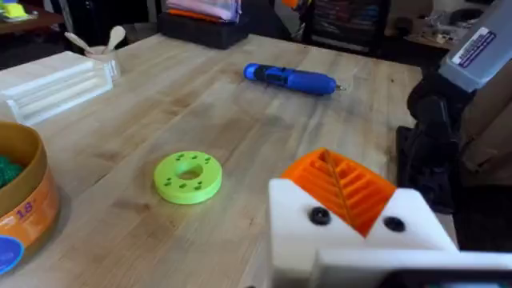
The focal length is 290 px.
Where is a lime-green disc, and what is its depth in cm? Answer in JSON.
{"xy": [188, 176], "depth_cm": 40.5}
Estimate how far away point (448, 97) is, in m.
0.40
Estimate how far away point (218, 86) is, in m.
0.65
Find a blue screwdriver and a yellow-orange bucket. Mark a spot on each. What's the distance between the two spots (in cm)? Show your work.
Blue screwdriver: at (290, 78), depth ≈ 64.6 cm
Yellow-orange bucket: at (33, 199), depth ≈ 27.0 cm
Difference across the image ≈ 34.8 cm
Depth difference = 64.6 - 27.0 = 37.6 cm
Straight-line distance = √(difference across the image² + depth difference²) = √(34.8² + 37.6²) = 51.2 cm
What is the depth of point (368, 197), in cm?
12.7
